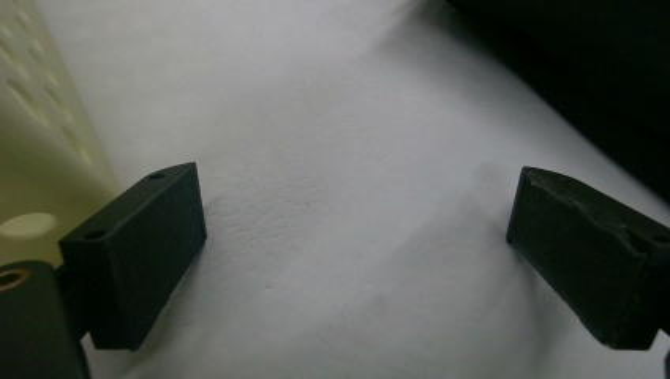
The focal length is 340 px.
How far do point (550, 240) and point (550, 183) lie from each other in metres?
0.013

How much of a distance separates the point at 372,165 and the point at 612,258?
2.56 inches

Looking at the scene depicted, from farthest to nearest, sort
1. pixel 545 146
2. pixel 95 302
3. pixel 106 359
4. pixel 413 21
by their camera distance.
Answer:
pixel 413 21
pixel 545 146
pixel 106 359
pixel 95 302

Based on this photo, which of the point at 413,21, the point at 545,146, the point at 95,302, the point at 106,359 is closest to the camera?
the point at 95,302

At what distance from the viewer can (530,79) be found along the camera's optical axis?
12.8 centimetres

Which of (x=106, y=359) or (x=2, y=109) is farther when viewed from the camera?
(x=106, y=359)

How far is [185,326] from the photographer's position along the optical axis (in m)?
0.088

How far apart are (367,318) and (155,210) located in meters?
0.058

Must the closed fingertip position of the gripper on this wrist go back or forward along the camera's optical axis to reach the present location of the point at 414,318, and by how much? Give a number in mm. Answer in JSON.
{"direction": "back", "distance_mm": 21}

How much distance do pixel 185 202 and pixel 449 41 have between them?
11.4 centimetres

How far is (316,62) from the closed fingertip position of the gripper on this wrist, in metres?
0.055

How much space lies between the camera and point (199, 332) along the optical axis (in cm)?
8.7

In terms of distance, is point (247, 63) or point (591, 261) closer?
point (591, 261)

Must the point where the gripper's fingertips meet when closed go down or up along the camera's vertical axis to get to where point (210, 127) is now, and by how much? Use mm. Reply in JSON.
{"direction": "up", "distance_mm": 23}

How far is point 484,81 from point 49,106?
0.133 m

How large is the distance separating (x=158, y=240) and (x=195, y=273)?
26 mm

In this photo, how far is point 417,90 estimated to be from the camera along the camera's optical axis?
4.86 inches

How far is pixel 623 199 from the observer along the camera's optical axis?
0.107 metres

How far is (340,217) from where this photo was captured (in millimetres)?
102

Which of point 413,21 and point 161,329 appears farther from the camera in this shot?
point 413,21

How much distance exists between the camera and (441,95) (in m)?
0.123

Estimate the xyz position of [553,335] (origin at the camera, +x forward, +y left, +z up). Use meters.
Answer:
(0.089, -0.057, -0.038)

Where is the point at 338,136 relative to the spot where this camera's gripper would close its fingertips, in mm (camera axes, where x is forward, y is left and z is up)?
(2, 9, 20)

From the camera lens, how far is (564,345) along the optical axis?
8.9 cm

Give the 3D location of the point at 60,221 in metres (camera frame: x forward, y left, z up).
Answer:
(0.079, 0.064, -0.007)

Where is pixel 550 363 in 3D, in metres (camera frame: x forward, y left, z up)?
(0.086, -0.055, -0.044)

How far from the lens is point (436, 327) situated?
0.089 metres
